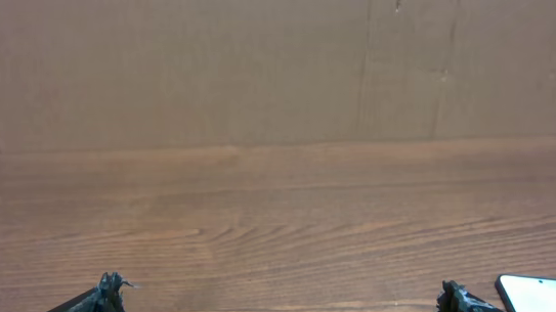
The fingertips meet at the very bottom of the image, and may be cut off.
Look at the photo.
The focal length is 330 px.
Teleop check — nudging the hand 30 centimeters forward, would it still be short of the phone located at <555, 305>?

no

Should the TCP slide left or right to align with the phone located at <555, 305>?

right

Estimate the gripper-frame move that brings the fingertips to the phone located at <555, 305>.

23.6 centimeters right / 14.8 centimeters down / 14.0 centimeters forward

